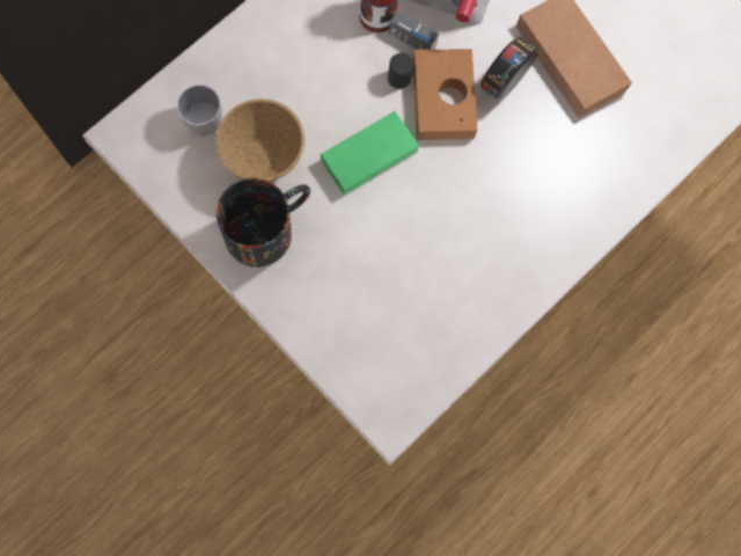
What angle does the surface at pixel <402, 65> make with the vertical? 90 deg
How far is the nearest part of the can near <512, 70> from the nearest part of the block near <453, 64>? 0.8 centimetres
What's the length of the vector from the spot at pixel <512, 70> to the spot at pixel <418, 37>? 14.6 centimetres
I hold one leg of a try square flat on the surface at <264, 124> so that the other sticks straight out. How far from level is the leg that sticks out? 36 deg
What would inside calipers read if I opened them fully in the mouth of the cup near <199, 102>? 5.6 centimetres
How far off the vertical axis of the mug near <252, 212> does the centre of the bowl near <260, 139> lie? 11.3 centimetres
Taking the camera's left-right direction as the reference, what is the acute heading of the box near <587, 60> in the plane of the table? 60 deg
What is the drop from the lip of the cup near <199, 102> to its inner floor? 4.5 centimetres
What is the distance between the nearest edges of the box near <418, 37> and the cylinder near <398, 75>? 3.4 centimetres
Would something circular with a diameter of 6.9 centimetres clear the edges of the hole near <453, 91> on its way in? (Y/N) N
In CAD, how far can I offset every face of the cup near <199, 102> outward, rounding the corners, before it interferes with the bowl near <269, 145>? 1.3 centimetres
